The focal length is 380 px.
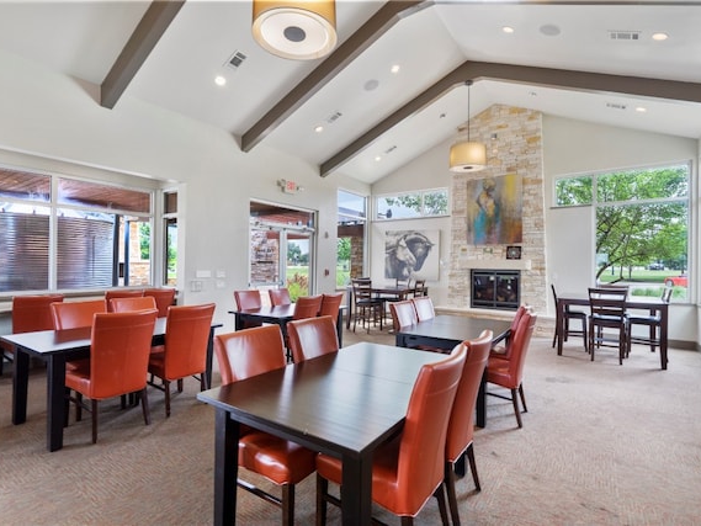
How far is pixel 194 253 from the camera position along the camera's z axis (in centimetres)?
584

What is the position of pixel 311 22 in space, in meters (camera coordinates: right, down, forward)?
(-0.24, -1.46, 2.33)

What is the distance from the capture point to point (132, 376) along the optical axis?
2998 millimetres

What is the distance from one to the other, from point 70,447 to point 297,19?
3.30 meters

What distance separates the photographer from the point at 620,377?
4564mm

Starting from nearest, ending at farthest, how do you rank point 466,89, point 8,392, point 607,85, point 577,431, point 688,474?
point 688,474 → point 577,431 → point 8,392 → point 607,85 → point 466,89

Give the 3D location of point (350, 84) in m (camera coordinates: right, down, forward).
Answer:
(0.00, -2.74, 5.87)

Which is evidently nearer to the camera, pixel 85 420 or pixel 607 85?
pixel 85 420

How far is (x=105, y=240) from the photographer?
582 centimetres

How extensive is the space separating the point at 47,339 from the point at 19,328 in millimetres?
1709

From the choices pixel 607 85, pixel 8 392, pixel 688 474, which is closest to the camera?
pixel 688 474

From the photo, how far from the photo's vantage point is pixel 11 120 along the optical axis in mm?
4133

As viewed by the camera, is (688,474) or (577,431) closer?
(688,474)

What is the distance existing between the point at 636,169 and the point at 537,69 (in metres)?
2.78

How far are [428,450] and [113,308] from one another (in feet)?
12.2

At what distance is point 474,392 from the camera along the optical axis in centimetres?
190

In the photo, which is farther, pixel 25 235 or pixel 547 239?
pixel 547 239

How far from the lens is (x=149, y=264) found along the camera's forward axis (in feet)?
21.0

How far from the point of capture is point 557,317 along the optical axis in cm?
577

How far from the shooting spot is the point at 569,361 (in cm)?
530

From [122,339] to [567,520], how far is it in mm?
3065

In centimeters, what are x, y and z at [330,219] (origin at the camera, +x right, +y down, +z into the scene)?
(-43, -95, 843)

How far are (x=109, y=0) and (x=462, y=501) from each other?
5.27m
